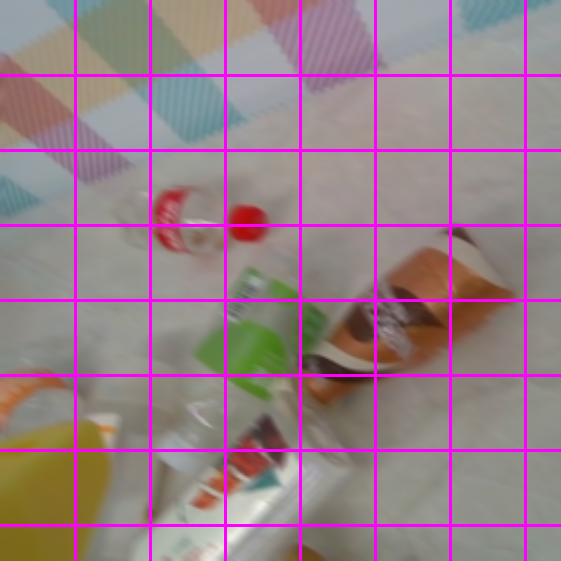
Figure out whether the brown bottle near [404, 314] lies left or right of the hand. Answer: For the brown bottle near [404, 314], it's right.
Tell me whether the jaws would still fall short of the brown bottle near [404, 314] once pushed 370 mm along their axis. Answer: no
